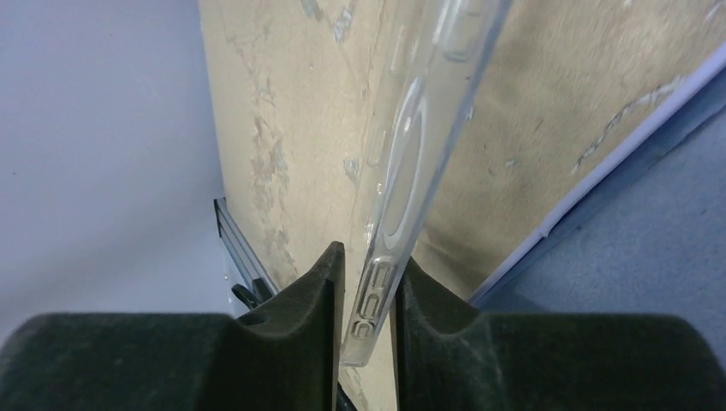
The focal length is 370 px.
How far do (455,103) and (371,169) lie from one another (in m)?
0.087

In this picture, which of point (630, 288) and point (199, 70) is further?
point (199, 70)

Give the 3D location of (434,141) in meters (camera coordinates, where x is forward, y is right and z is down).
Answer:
(0.099, 0.017, -0.019)

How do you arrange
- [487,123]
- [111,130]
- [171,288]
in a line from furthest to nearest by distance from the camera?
[171,288] → [111,130] → [487,123]

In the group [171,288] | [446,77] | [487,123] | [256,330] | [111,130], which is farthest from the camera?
[171,288]

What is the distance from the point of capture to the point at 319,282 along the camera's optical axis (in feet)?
0.327

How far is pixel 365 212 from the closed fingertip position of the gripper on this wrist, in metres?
0.046

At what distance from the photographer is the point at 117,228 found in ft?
1.613

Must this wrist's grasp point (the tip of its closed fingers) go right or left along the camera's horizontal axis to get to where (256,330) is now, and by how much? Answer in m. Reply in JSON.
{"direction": "left", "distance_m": 0.019}

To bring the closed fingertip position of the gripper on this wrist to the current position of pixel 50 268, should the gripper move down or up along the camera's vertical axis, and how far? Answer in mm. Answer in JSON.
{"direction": "down", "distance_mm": 57}

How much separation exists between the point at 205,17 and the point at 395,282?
401 mm

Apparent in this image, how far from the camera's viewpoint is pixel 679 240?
2.99 inches

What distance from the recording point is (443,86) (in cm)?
9.3

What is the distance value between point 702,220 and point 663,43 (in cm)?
3.6

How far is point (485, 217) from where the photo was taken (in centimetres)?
12.4

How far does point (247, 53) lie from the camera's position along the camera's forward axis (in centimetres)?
29.8

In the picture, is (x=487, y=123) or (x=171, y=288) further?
(x=171, y=288)

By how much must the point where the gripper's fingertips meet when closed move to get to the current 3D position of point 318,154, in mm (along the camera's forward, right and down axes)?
(76, -30, -50)

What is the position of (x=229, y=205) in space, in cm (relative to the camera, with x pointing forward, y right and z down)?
(50.4, -19.0, -0.8)

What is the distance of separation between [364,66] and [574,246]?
0.115m

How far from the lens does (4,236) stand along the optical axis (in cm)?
42.6

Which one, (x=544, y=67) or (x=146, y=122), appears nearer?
(x=544, y=67)

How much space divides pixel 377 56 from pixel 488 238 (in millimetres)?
88

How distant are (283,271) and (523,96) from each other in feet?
0.947

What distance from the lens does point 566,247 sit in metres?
0.098

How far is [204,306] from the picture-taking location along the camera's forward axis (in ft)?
2.053

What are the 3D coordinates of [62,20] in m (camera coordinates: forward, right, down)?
(0.377, -0.315, -0.195)
